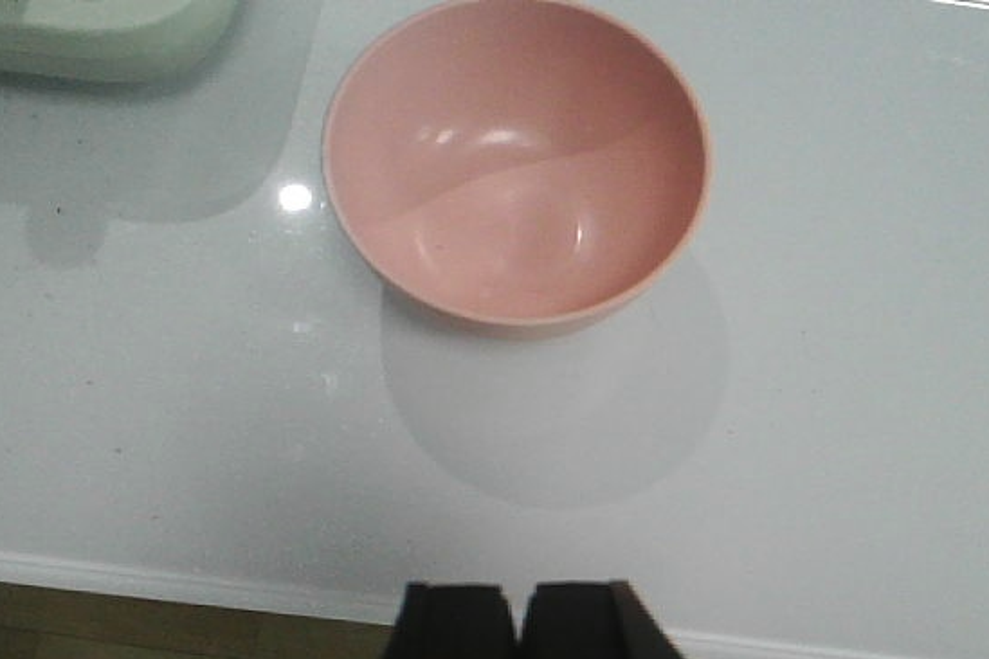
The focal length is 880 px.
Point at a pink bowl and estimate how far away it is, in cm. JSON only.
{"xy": [517, 144], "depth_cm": 35.7}
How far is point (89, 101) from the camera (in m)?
0.373
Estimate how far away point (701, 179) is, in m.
0.298
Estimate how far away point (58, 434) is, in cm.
32.4
